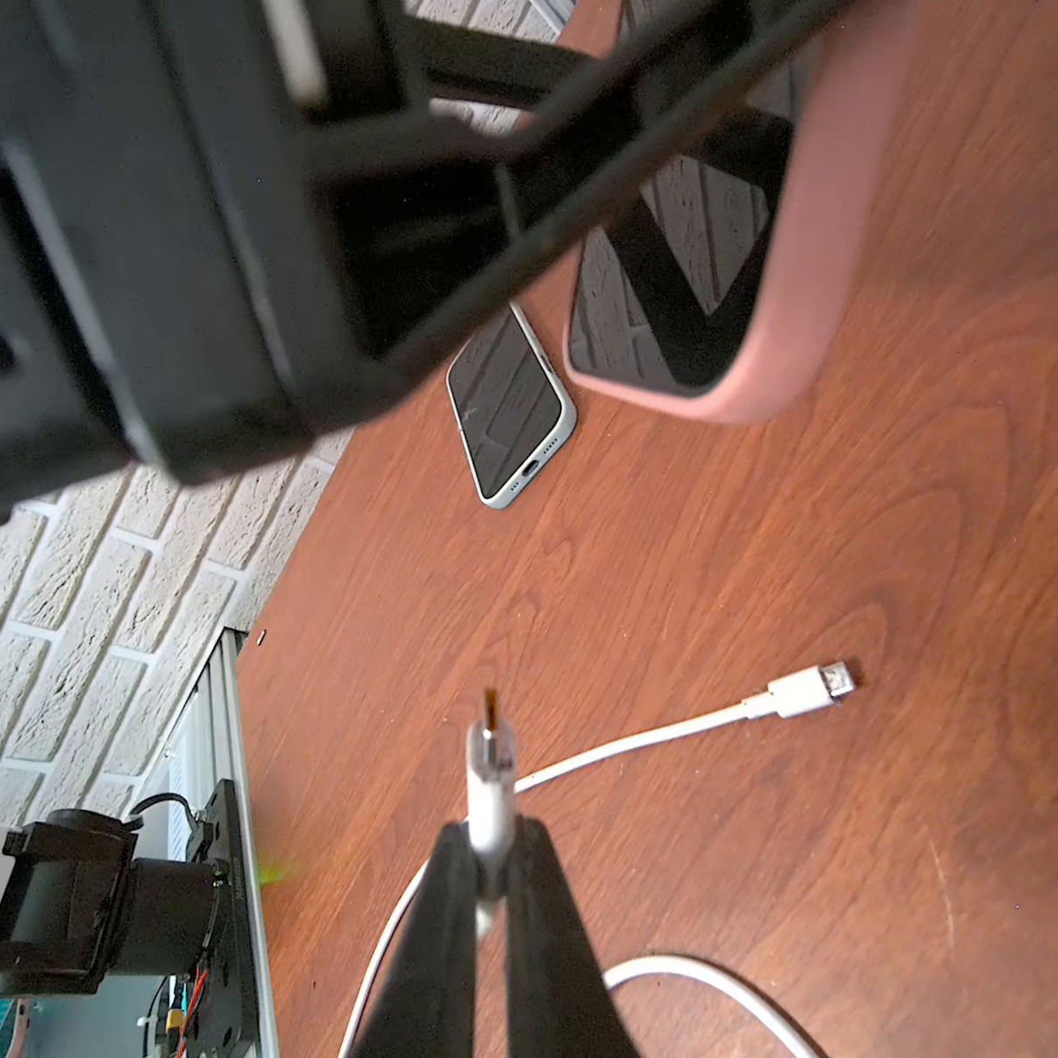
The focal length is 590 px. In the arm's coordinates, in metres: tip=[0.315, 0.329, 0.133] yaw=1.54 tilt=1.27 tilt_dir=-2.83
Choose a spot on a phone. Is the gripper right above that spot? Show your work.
Phone: pixel (511, 402)
Spot straight below the gripper: (825, 921)
Offset right in the picture ≈ -0.099 m
Offset up in the picture ≈ 0.258 m
Picture right, in the arm's axes = (cos(yaw), sin(yaw)) = (cos(1.54), sin(1.54)) = (0.031, 1.000)
Picture up, in the arm's axes = (-sin(yaw), cos(yaw)) = (-1.000, 0.031)
Move = offset right · picture right + offset up · picture up = -0.099 · (0.031, 1.000) + 0.258 · (-1.000, 0.031) = (-0.261, -0.091) m
Goal = tip + move = (0.315, 0.329) + (-0.261, -0.091) = (0.054, 0.238) m
Distance to move = √((-0.261)² + (-0.091)²) = 0.276 m
Lined up (within 0.02 m)? 0.276 ≥ 0.02, so no
